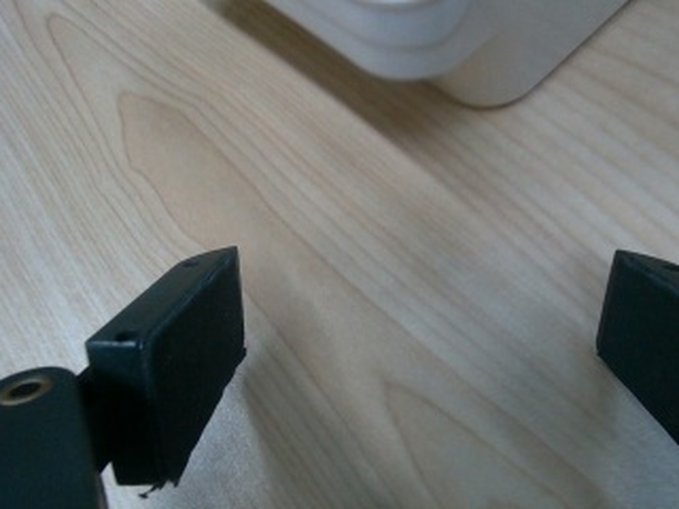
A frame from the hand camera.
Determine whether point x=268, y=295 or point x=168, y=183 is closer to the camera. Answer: point x=268, y=295
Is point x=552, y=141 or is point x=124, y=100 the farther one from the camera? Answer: point x=124, y=100
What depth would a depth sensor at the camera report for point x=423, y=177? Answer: 127 mm
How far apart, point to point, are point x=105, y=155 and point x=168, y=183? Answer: 25 mm
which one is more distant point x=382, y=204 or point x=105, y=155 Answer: point x=105, y=155
